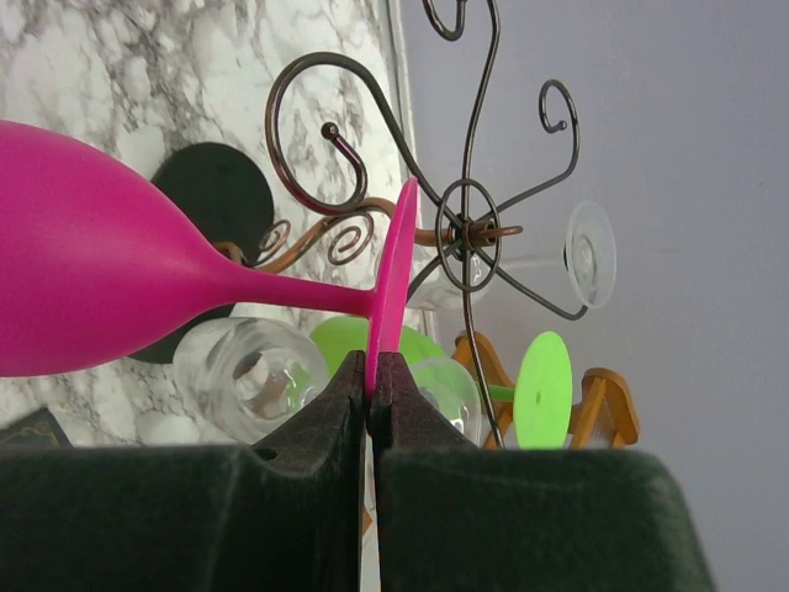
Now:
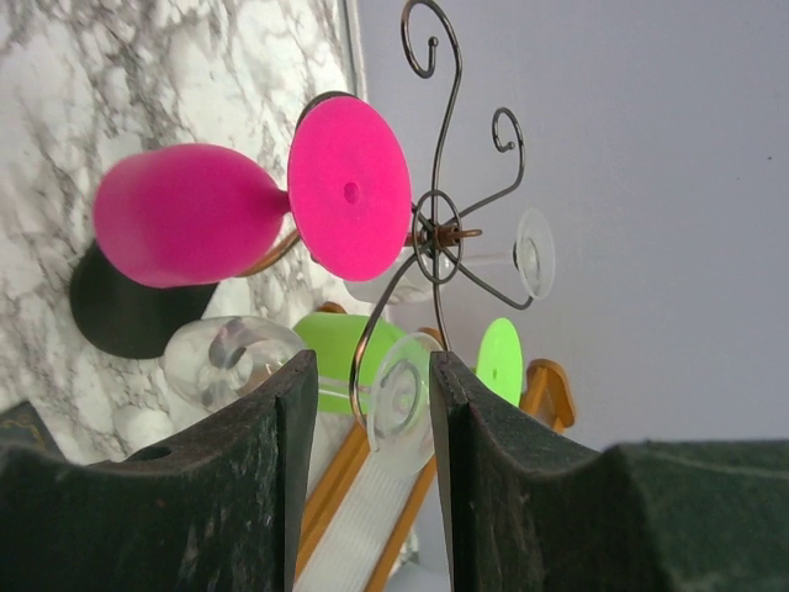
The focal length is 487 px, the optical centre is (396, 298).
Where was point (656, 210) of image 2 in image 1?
[740, 196]
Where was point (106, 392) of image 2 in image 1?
[128, 398]
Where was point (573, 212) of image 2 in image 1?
[638, 201]
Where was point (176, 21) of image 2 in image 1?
[200, 5]
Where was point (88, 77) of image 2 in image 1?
[105, 68]
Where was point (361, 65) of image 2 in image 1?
[402, 46]
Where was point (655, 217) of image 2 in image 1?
[738, 205]
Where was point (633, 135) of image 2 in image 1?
[712, 109]
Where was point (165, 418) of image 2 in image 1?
[191, 425]
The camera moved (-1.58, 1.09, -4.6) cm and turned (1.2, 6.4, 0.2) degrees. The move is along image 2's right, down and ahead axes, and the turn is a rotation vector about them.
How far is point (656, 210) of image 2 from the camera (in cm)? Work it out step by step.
Same point in image 1: (740, 196)
Lens distortion: small
Corrected for the turn = (740, 196) rotated by (-1.2, -6.4, -0.2) degrees = (663, 212)
Parallax in x = 663 - 656 = 7 px, too small to triangulate
Depth by eye: about 55.0 cm
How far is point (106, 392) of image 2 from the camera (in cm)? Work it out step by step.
Same point in image 1: (128, 398)
Lens distortion: small
Corrected for the turn = (128, 398) rotated by (-1.2, -6.4, -0.2) degrees = (51, 417)
Parallax in x = 51 - 106 = -55 px
Pixels from centre = 51 - 396 = -345 px
Depth = (focal length * move right - pixels from centre * move ahead) / parallax = (487 * (-1.58) - (-345) * (-4.6)) / (-55) = (-769.46 - 1587) / (-55) = -2356.46 / (-55) = 42.8 cm
